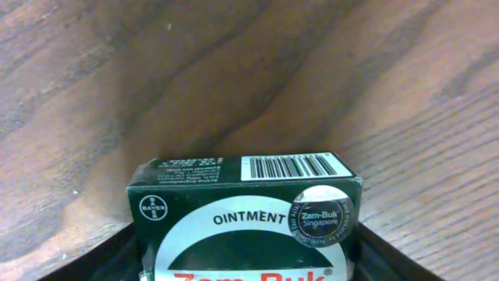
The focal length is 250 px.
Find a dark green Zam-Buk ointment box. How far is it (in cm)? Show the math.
Pixel: (245, 218)
Edge pixels: (133, 216), (357, 216)
Apparent span = 357 - 133 = 224 px
Physical span ~ 6.1 cm
Distance from the camera = focal length * physical span / apparent span = 250 * 6.1 / 224 = 6.8 cm
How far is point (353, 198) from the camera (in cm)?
6.7
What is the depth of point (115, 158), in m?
0.090
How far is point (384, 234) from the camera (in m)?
0.098
